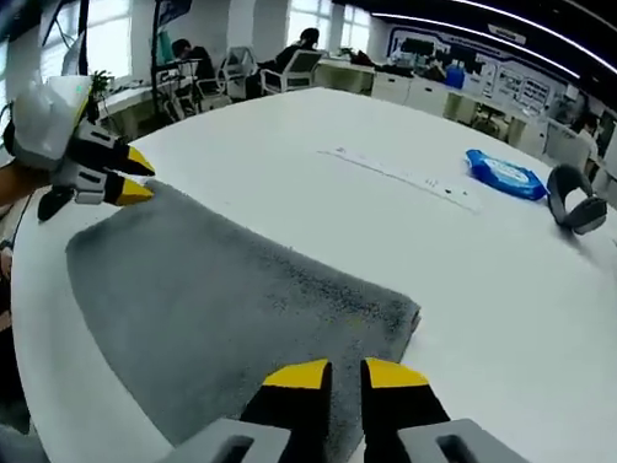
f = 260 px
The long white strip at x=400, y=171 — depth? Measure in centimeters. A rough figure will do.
Its depth is about 40 centimeters.
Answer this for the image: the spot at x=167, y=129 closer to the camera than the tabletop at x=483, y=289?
no
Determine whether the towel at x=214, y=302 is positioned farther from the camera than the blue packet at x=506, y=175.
no
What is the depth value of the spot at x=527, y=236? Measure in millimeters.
Around 279 millimeters.
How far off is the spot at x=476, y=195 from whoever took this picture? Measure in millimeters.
Somewhere near 356 millimeters.
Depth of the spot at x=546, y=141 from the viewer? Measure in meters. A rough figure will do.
It's about 1.24 meters away.
